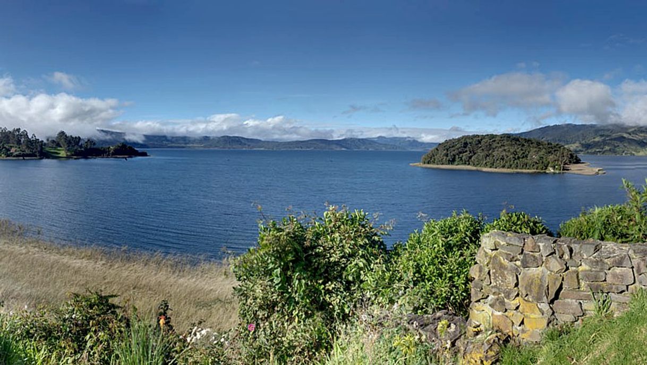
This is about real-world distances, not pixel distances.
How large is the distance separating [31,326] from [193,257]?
59.6 ft

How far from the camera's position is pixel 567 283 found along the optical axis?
5637mm

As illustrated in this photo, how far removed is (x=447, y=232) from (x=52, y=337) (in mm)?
6519

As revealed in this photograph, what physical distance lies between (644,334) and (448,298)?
2.71m

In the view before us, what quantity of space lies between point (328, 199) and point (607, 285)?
42005 mm

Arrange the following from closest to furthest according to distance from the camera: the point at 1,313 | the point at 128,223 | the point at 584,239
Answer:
the point at 584,239 < the point at 1,313 < the point at 128,223

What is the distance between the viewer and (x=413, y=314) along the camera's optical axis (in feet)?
21.0

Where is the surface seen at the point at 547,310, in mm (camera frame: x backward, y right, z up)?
(-5691, 3018, -1725)

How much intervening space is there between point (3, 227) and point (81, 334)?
28.7 m

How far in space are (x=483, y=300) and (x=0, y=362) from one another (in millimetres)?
6227

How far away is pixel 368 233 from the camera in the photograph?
24.6 ft

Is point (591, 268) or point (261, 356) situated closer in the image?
point (591, 268)

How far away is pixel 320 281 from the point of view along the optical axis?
6875 mm

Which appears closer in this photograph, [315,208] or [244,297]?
[244,297]

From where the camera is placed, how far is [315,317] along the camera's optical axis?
6.78 meters

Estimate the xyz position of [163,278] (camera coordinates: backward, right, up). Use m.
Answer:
(-16.44, -6.22, -3.70)

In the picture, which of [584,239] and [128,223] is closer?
[584,239]

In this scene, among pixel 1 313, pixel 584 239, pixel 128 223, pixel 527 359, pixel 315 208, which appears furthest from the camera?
pixel 315 208

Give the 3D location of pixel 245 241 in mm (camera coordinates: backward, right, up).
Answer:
(-28625, -5263, -3969)

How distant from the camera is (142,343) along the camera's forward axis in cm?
538

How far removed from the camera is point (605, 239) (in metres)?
6.43

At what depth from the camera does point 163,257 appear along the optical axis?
23125mm

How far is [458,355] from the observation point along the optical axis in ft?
18.0
